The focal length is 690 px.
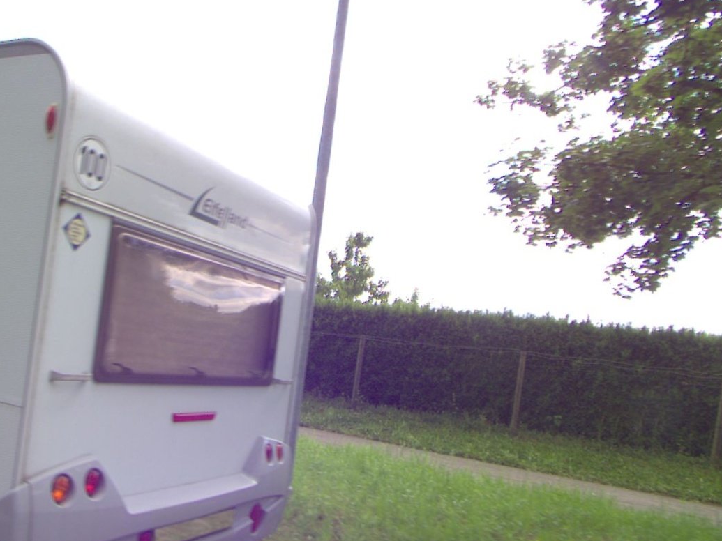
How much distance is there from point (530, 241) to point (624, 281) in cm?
145

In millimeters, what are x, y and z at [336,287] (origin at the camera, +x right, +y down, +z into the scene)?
(-692, 460, 18925)

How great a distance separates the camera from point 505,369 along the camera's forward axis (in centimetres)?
1393

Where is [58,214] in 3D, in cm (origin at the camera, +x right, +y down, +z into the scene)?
(-105, -19, 230)

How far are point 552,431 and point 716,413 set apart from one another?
2.63m

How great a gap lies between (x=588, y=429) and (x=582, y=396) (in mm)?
598

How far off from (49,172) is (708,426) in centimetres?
1292

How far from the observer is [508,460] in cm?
1213

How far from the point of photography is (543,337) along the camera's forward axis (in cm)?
1382

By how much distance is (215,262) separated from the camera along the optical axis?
3.30 meters

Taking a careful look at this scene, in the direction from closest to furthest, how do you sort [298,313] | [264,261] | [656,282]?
[264,261]
[298,313]
[656,282]

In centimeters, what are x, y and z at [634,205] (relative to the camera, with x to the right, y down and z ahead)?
(214, -48, 594)

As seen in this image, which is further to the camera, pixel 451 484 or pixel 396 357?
pixel 396 357

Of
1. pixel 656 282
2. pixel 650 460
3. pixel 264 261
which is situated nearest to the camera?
pixel 264 261

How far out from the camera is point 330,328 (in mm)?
15307

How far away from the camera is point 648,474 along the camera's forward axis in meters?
11.8

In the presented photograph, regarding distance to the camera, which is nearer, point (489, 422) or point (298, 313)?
point (298, 313)

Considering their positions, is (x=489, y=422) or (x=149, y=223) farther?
(x=489, y=422)

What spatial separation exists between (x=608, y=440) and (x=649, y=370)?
4.63 ft

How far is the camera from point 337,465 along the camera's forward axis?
6595 mm

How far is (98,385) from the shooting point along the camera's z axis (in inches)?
98.6

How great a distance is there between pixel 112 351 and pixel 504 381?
12.1m

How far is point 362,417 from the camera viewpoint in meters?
13.9
